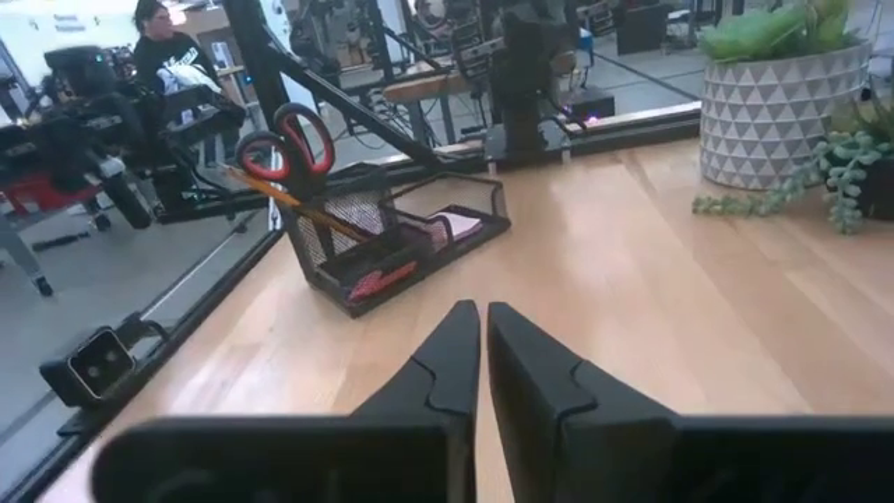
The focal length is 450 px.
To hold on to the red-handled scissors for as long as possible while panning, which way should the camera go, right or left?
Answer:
left
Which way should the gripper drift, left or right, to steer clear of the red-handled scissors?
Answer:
right
